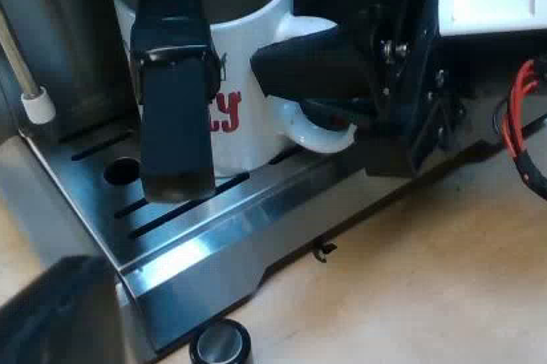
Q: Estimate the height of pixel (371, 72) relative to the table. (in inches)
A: 5.9
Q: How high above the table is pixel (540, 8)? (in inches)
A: 7.5
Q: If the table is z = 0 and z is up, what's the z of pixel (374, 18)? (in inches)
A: 6.5
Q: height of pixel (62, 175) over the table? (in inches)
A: 2.2
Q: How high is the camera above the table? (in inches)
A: 14.0
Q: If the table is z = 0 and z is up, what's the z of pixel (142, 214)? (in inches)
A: 2.2
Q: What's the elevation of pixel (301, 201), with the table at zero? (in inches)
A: 2.0
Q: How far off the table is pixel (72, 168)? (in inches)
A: 2.2
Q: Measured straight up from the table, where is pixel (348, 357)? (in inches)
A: 0.0
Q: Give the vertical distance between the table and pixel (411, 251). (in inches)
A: 0.0
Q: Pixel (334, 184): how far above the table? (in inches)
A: 1.9
